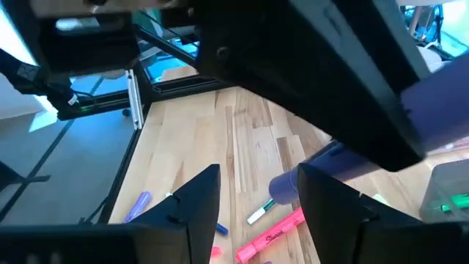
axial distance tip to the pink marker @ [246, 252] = 145 mm
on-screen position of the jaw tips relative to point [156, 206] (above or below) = Above
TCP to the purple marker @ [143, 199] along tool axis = 251 mm
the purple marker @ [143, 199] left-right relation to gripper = Left
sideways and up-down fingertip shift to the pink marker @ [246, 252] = 1 mm to the left / 207 mm down
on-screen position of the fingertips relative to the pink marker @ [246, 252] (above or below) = Above
